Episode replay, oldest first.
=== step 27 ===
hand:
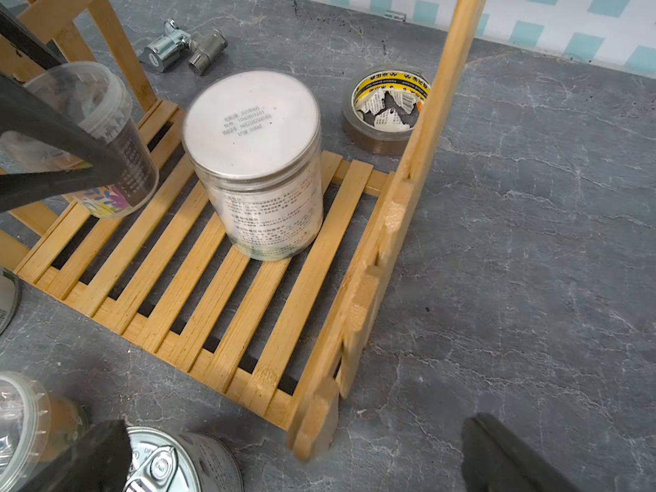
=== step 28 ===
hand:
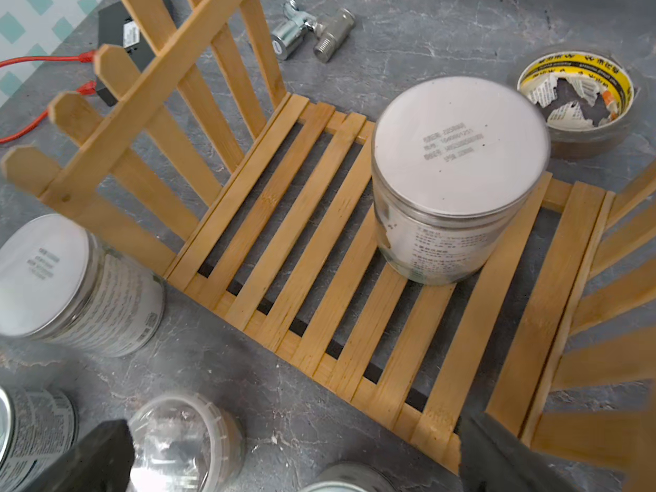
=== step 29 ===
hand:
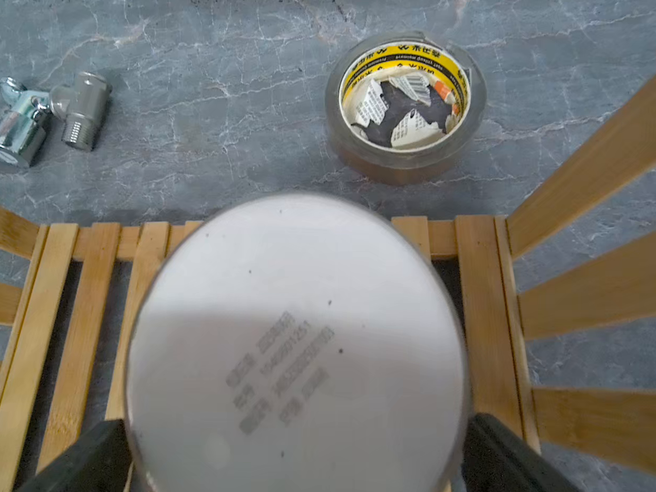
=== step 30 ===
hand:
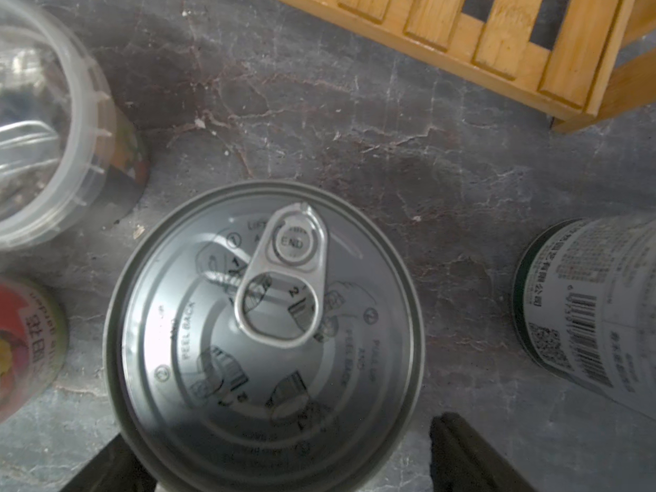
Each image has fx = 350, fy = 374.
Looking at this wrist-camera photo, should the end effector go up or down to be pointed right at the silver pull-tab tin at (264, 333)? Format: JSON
{"estimate": "up"}
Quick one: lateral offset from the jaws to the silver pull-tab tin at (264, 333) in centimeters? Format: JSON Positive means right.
{"right_cm": -0.8}
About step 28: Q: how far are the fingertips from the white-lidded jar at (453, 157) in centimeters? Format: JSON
{"estimate_cm": 15.3}
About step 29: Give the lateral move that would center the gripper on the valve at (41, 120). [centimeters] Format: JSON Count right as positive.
{"right_cm": -19.9}
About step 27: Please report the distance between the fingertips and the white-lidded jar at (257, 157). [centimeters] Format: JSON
{"estimate_cm": 15.0}
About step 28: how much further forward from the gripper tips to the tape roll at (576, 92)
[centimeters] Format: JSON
{"estimate_cm": 26.6}
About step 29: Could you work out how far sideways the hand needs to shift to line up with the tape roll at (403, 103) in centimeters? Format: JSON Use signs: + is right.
{"right_cm": 7.1}
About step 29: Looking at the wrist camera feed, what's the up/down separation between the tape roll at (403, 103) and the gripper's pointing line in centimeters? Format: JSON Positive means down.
{"down_cm": -6.1}
